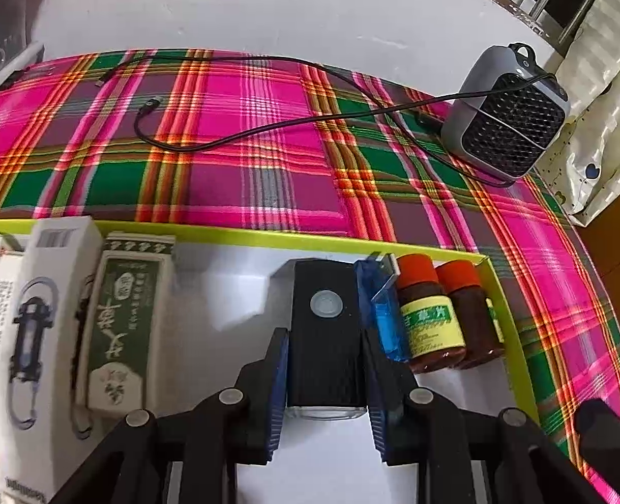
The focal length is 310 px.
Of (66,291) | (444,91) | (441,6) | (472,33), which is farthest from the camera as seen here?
(444,91)

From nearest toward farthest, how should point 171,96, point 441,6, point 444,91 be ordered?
point 171,96 → point 441,6 → point 444,91

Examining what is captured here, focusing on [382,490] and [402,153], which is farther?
[402,153]

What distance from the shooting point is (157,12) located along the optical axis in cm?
33.3

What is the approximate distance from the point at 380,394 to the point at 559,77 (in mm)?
832

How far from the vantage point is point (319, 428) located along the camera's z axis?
120mm

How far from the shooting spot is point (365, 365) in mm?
101

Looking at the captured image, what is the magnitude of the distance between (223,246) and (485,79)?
0.264 m

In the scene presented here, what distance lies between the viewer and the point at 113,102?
0.683ft

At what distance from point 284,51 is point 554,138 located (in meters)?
0.426

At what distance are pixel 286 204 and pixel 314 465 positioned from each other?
144mm

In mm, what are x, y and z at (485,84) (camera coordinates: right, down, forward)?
(157, -153, 220)

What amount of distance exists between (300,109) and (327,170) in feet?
0.268

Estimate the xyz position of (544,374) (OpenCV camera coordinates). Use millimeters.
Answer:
(173, 91, 169)

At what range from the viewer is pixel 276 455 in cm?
11.0

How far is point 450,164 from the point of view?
277 mm

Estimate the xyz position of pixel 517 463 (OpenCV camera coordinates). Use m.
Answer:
(0.045, 0.047, 0.046)

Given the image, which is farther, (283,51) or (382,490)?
(283,51)

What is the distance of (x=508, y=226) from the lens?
253 millimetres

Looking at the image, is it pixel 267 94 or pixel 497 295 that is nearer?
pixel 497 295

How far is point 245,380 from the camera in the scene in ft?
0.288

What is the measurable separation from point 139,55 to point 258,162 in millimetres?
231

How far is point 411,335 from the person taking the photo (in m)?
0.131
